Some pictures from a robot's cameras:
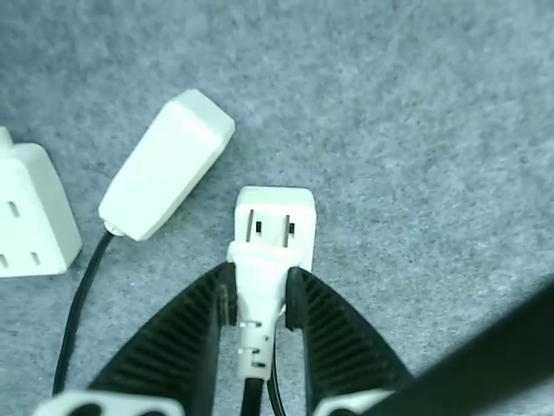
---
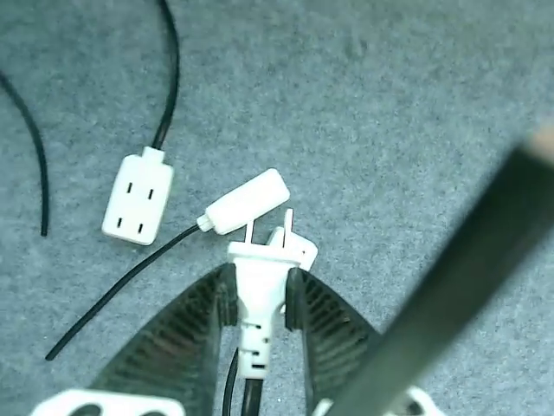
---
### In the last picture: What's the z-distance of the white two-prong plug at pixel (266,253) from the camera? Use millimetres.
I'd estimate 134 millimeters.

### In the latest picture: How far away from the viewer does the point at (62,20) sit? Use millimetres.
234 millimeters.

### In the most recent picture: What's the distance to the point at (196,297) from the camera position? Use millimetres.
Depth: 111 millimeters.

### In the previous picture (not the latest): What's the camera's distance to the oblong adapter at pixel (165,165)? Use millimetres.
Depth: 120 millimeters.

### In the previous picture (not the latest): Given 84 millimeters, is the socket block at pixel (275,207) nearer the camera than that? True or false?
false

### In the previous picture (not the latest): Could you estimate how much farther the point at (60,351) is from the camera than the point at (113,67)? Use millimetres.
Approximately 63 millimeters.

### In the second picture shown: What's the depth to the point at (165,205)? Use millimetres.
About 250 millimeters.

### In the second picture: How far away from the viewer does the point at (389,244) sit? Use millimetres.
272 millimeters or so.

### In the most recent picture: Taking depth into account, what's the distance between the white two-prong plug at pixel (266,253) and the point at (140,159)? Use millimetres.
They're about 131 millimeters apart.

